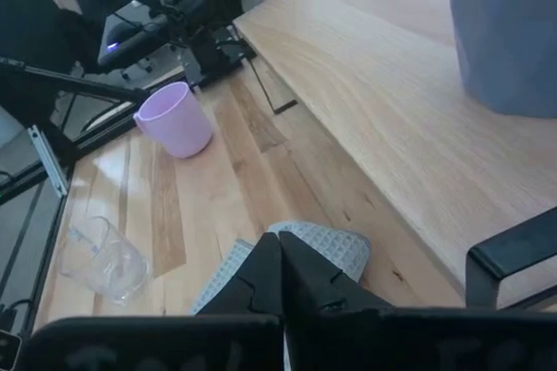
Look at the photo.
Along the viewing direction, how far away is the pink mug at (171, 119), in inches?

18.4 inches

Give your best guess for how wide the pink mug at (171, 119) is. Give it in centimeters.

8.8 centimeters

